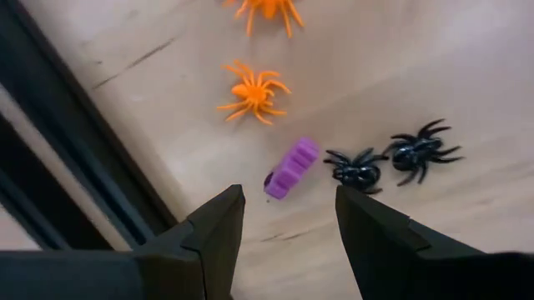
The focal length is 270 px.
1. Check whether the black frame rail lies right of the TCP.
No.
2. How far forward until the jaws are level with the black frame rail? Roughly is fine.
Approximately 2 centimeters.
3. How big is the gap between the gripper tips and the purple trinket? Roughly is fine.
It measures 2 centimeters.
